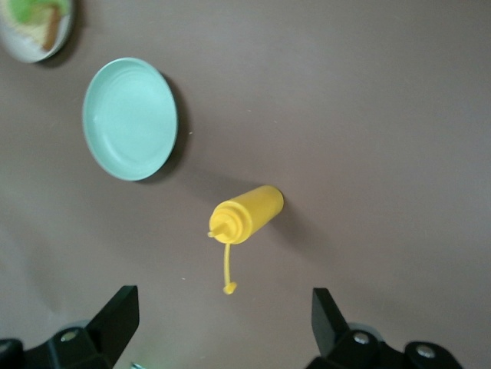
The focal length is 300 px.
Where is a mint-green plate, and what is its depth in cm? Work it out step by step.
Location: (130, 113)
Endpoints: (130, 58), (130, 180)
Size in pixels = 180 - 58 = 122 px
Real size ≈ 19.8 cm
Depth = focal length * real size / size in pixels = 300 * 19.8 / 122 = 48.7 cm
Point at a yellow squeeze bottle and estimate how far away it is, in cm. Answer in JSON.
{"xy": [235, 219], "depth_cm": 30.7}
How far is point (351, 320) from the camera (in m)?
0.421
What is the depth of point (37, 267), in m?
0.683
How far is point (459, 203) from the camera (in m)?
0.350
